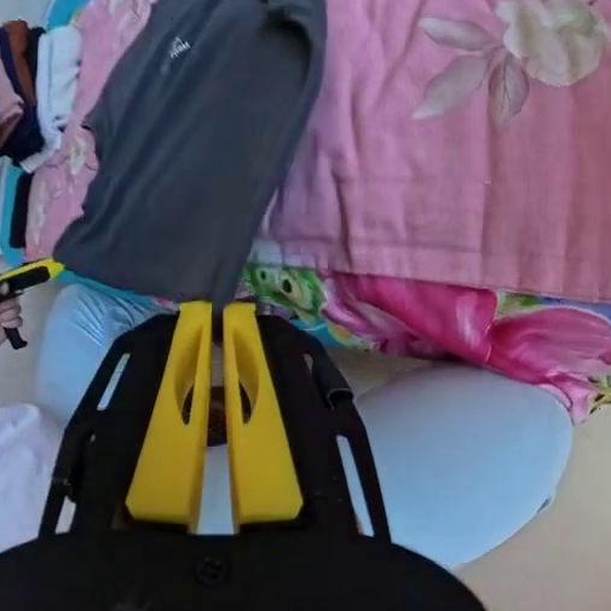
Can you measure the surface at (x=18, y=174) to the surface at (x=485, y=133)?
Answer: 47.7 inches.
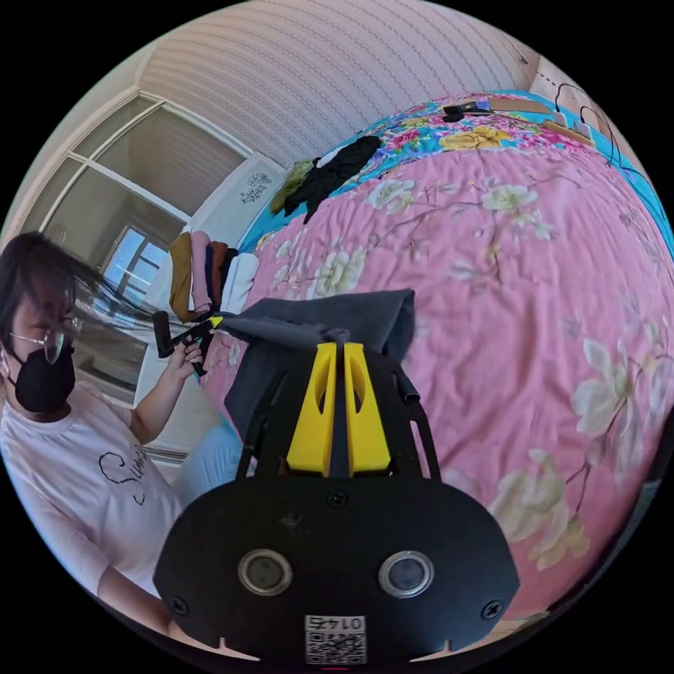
Can you measure the surface at (x=439, y=373) to the surface at (x=195, y=401)?
Answer: 64.2 inches.
